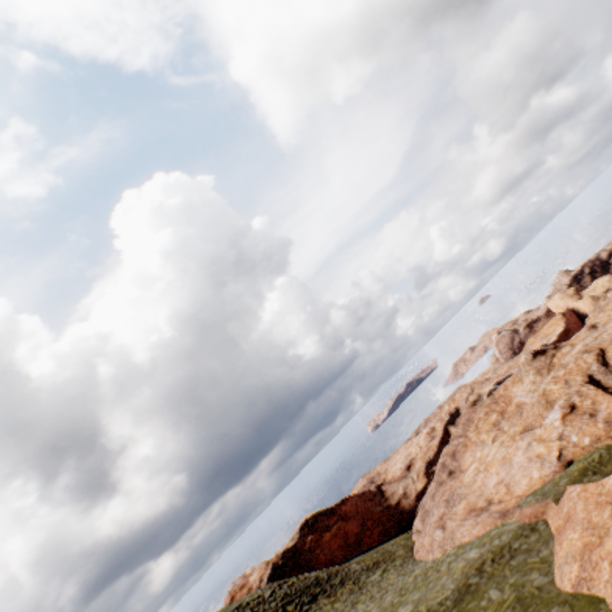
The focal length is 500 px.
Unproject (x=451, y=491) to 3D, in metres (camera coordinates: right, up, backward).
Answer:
(14.10, -17.45, -46.86)

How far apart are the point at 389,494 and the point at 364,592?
3389 cm

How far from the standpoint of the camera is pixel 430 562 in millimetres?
37162

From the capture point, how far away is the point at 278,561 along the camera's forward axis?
56.3 m

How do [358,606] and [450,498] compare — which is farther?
[450,498]

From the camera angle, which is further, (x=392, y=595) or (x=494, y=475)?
(x=494, y=475)

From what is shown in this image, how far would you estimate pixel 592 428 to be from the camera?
34.5 meters

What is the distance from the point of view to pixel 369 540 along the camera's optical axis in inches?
2383

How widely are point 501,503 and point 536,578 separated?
15476mm

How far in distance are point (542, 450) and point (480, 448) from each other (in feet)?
52.4

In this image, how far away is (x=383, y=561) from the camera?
45629 millimetres

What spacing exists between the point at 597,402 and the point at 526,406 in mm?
16927

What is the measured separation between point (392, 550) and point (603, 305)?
4183cm

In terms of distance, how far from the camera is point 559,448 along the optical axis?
36.8 metres

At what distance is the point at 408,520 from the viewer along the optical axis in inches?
2469

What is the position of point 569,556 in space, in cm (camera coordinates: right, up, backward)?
(1167, -1102, -2126)

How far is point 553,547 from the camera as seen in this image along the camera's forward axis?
24.3m

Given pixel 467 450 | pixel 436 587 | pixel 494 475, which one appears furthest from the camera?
pixel 467 450

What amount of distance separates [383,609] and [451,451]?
28.0m

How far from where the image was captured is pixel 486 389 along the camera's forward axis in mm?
69889

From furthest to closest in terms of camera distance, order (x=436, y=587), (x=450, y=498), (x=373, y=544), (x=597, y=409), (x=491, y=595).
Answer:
(x=373, y=544) → (x=450, y=498) → (x=597, y=409) → (x=436, y=587) → (x=491, y=595)

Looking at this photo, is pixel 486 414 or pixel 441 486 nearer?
pixel 441 486

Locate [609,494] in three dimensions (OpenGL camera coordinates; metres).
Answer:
(14.41, -8.89, -22.37)
